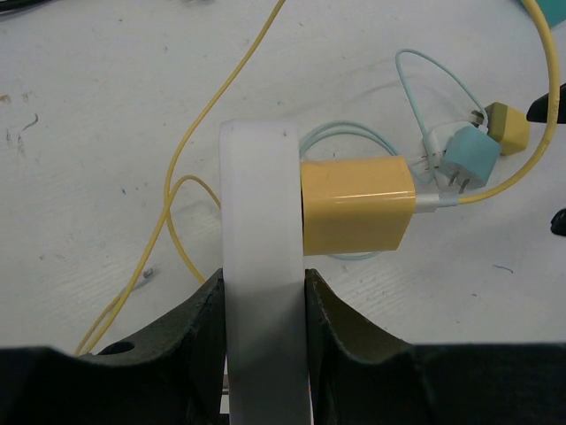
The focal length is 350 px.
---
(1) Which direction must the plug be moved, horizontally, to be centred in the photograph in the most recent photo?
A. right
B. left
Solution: B.
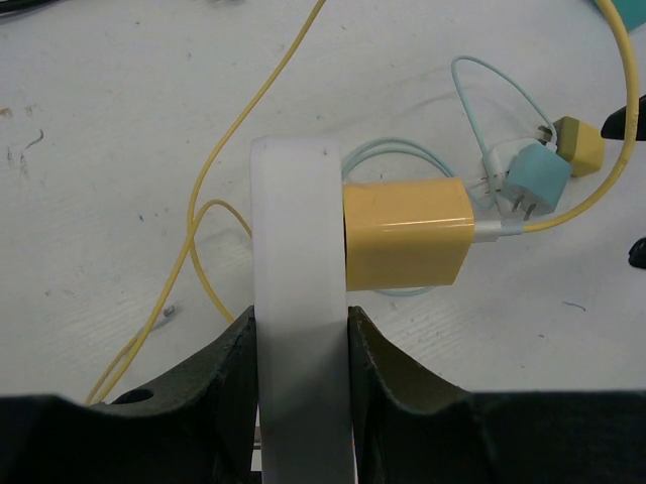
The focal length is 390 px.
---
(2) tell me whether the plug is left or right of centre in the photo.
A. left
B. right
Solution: B.
